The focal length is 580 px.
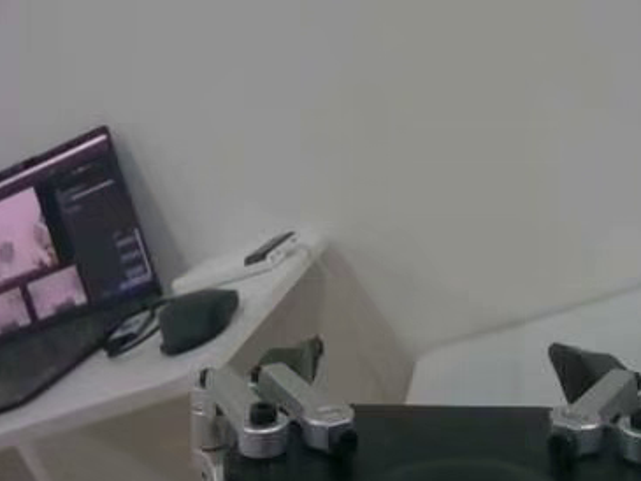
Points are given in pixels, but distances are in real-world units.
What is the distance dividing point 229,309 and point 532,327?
385mm

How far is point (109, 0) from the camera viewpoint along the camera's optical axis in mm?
805

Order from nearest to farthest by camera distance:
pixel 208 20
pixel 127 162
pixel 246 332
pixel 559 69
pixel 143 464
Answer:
pixel 246 332, pixel 559 69, pixel 208 20, pixel 127 162, pixel 143 464

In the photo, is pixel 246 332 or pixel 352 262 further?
pixel 352 262

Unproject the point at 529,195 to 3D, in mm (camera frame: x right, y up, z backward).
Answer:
(264, 56, -698)

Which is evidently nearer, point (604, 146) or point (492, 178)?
point (604, 146)

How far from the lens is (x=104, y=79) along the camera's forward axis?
0.844m

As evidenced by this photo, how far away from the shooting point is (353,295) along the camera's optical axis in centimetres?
82.1

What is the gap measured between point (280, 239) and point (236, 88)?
20.8cm

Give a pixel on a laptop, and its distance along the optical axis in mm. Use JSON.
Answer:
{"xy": [36, 248], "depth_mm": 933}

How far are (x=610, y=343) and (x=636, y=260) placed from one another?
0.441ft

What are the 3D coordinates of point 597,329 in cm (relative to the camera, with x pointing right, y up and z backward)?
(32.8, -10.6, -64.7)

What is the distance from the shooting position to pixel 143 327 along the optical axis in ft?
2.332

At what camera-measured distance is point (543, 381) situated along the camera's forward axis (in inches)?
23.98

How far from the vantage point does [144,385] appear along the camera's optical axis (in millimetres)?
535

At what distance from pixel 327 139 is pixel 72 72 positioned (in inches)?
14.87

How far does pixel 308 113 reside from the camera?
2.495ft

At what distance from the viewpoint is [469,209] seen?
0.729 m
